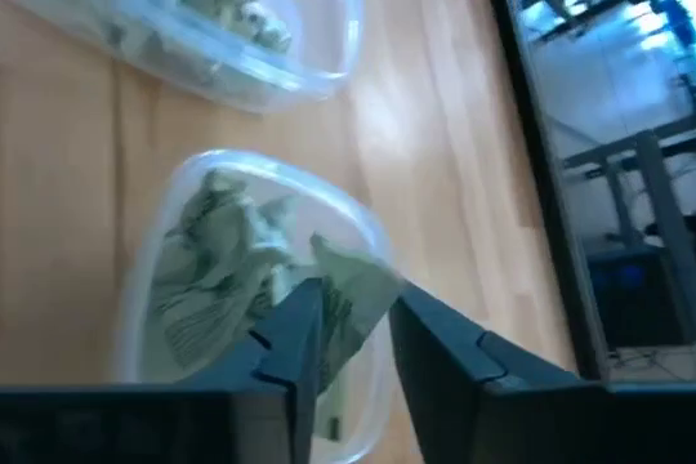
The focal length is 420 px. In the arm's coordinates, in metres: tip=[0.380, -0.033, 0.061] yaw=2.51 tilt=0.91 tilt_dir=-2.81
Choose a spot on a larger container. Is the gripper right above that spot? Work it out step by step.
Larger container: pixel (331, 214)
Where the gripper would land: (238, 329)
Offset right in the image ≈ 0.007 m
Offset up in the image ≈ 0.033 m
Image right, in the arm's axes = (cos(yaw), sin(yaw)) = (cos(2.51), sin(2.51)) = (-0.807, 0.590)
Image up, in the arm's axes = (-sin(yaw), cos(yaw)) = (-0.590, -0.807)
Move = offset right × image right + offset up × image up = 0.007 × (-0.807, 0.590) + 0.033 × (-0.590, -0.807) = (-0.025, -0.023) m
New position = tip + move = (0.380, -0.033) + (-0.025, -0.023) = (0.355, -0.056) m
Distance to move = √((-0.025)² + (-0.023)²) = 0.034 m
Lined up (within 0.02 m)? 0.034 ≥ 0.02, so no
